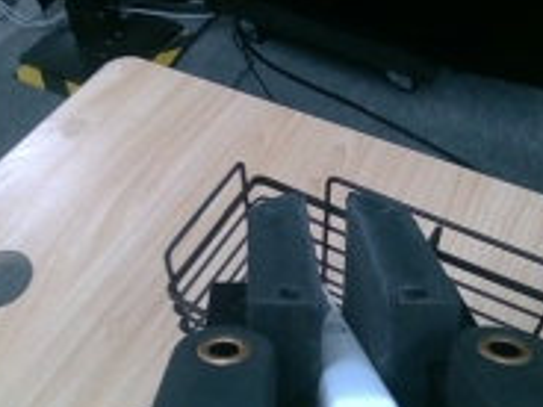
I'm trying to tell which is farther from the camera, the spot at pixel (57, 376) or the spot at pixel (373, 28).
spot at pixel (373, 28)
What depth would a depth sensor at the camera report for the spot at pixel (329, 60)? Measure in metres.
1.56
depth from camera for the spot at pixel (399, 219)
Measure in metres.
0.10
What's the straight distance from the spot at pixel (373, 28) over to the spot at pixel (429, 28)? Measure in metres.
0.13
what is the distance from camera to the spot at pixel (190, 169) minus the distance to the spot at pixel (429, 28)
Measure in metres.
-0.81
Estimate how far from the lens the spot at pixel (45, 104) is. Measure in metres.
1.49
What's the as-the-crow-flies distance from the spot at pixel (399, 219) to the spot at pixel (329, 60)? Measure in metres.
1.51
